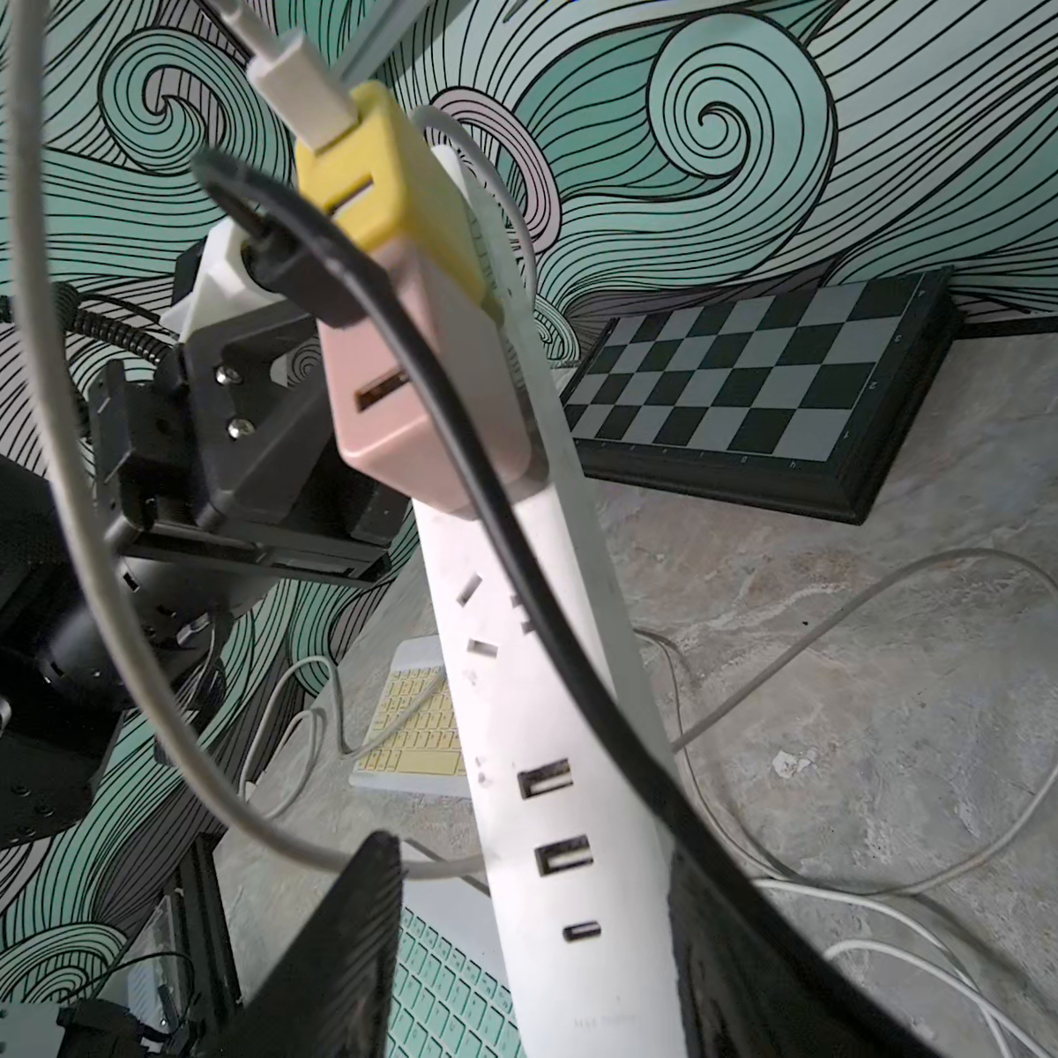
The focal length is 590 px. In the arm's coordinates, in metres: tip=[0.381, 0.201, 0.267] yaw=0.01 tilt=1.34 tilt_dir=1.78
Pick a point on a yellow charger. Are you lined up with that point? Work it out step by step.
Yellow charger: at (384, 184)
Going straight down, the gripper lands at: (625, 909)
Error right in the picture ≈ 0.019 m (as if seen from straight overhead; perspective puts the point's pixel left of the landing spot)
Error up in the picture ≈ 0.095 m
Picture right, in the arm's axes = (cos(yaw), sin(yaw)) = (cos(0.01), sin(0.01)) = (1.000, 0.010)
Picture up, in the arm's axes = (-sin(yaw), cos(yaw)) = (-0.010, 1.000)
Move = error right * picture right + error up * picture up = 0.019 * (1.000, 0.010) + 0.095 * (-0.010, 1.000) = (0.018, 0.095) m
Goal = tip + move = (0.381, 0.201) + (0.018, 0.095) = (0.399, 0.296) m
Length of the move = sqrt(0.018^2 + 0.095^2) = 0.097 m
Lined up (within 0.02 m)? 0.097 >= 0.02, so no
